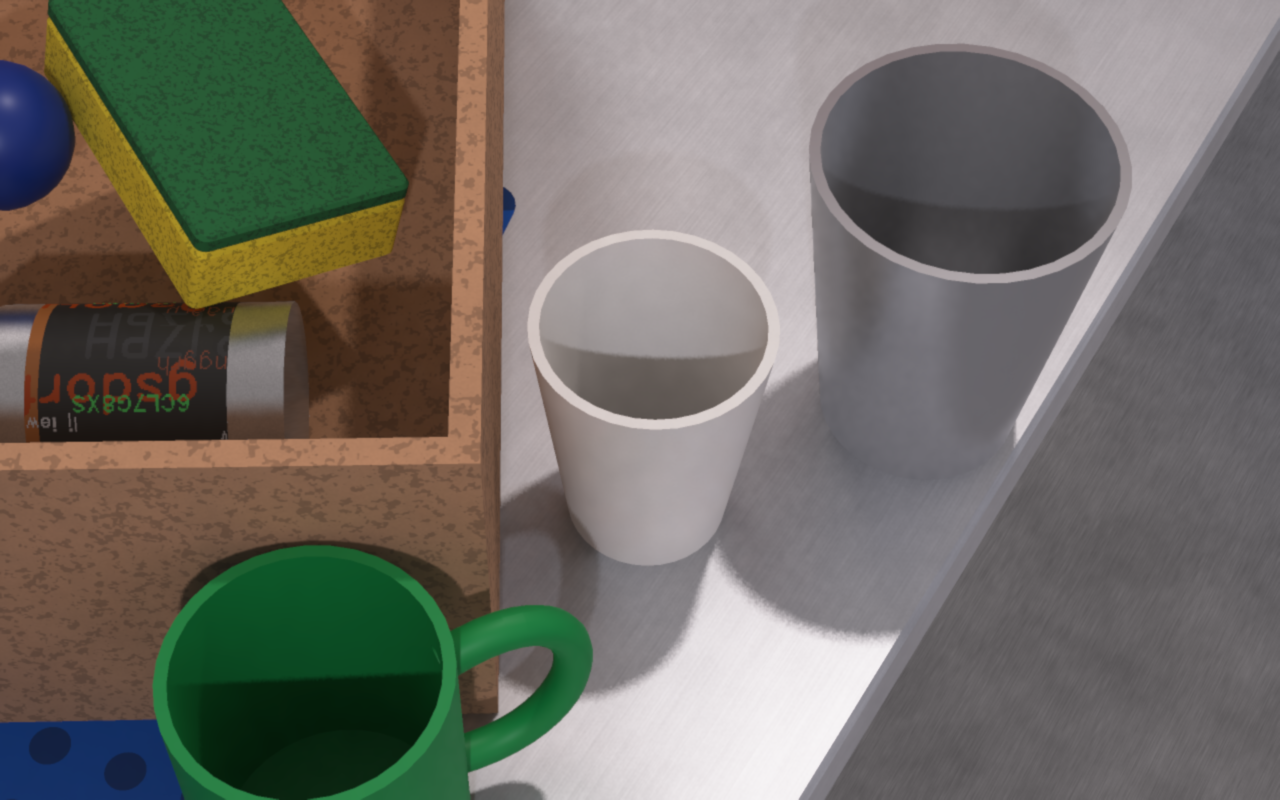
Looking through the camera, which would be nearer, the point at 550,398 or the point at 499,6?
the point at 550,398

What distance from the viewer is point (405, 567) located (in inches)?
19.65

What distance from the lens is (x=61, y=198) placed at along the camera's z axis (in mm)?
661

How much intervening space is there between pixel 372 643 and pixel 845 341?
15.4cm

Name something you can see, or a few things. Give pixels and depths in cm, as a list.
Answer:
- sponge (225,140): 57.2 cm
- mug (343,683): 53.3 cm

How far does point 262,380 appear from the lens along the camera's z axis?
0.555 metres

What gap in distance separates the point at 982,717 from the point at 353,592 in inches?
42.48

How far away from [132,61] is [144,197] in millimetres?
41

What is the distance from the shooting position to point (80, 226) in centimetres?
65.5

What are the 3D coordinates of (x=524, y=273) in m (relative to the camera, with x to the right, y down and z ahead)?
(-0.036, -0.040, 0.652)

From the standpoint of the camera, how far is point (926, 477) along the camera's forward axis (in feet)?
1.995

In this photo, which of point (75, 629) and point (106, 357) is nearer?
point (75, 629)

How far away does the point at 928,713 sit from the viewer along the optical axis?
1.510m

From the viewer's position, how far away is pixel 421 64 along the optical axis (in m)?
0.699

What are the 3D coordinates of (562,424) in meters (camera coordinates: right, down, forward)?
(-0.020, 0.006, 0.539)

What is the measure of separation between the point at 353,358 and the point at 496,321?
0.060 metres

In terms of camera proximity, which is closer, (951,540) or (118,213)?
(951,540)

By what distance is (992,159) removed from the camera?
58.7 centimetres
